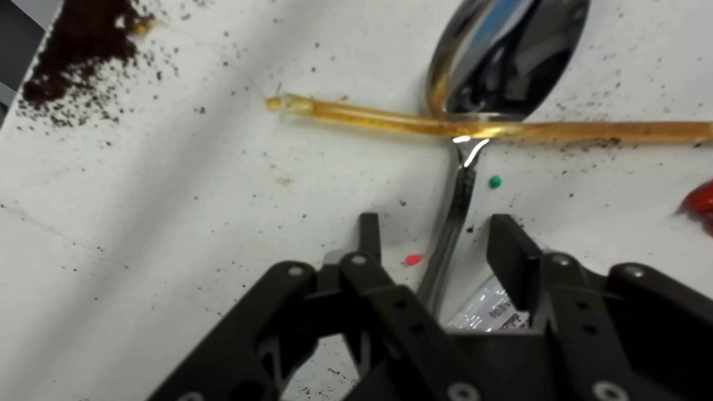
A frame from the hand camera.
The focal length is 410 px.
depth of the surface at (631, 235)
[A] 18 centimeters [B] 11 centimeters
-> A
Please report the distance between the lens and the surface at (178, 166).
[A] 22 centimeters [B] 15 centimeters
-> B
Report the depth value at the surface at (125, 338).
[A] 95 centimeters [B] 20 centimeters [C] 34 centimeters [D] 57 centimeters
-> B
